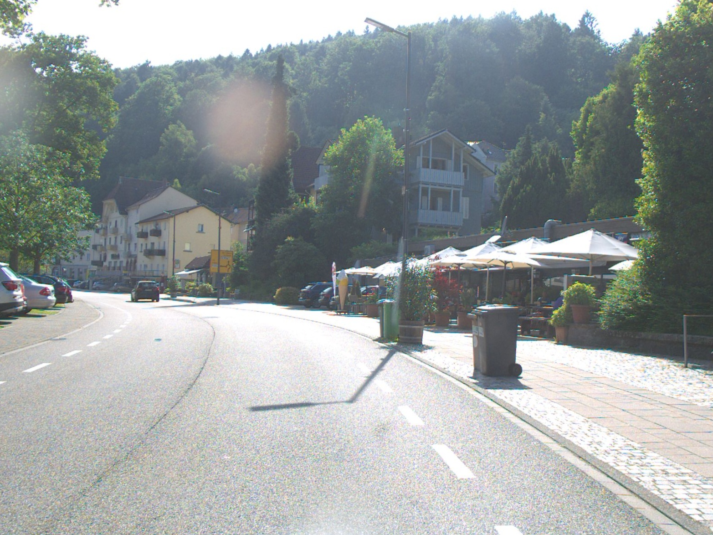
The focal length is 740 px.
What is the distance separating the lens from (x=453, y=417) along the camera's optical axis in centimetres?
796

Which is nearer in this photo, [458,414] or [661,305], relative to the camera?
[458,414]

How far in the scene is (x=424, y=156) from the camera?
61955mm

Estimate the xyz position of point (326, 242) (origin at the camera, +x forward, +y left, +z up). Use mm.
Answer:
(57127, 2307, 1836)

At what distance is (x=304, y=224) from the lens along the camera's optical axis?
60545mm

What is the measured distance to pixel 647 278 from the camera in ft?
53.8

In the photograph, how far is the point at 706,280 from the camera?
15.0 metres

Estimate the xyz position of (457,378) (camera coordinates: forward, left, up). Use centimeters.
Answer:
(1098, -151, -158)

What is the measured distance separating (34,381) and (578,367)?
27.9 feet

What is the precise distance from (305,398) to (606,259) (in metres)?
16.7

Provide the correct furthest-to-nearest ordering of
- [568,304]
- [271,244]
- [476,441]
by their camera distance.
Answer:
1. [271,244]
2. [568,304]
3. [476,441]

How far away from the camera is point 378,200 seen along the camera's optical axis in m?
56.7

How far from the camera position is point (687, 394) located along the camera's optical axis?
9591 millimetres

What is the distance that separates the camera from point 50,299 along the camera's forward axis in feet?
82.9

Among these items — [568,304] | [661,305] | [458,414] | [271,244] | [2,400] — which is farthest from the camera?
[271,244]

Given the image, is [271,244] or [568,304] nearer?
[568,304]

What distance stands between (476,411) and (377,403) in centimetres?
123

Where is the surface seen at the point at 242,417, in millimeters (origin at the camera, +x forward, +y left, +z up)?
(7809, 1209, -1517)

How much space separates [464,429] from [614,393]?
3.41 m

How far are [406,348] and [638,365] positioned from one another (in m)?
4.82

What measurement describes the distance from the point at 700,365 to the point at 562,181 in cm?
4381

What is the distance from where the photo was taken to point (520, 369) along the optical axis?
11.2 m

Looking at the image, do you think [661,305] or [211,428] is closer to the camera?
[211,428]
